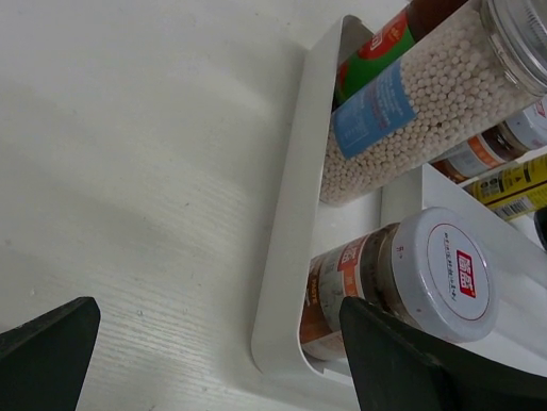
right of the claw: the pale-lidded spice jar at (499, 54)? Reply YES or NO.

YES

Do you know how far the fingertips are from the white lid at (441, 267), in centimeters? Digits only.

9.9

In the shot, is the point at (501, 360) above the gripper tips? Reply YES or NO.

NO

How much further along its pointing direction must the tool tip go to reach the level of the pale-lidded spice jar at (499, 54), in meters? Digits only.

0.100

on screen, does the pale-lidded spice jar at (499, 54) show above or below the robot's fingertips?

above

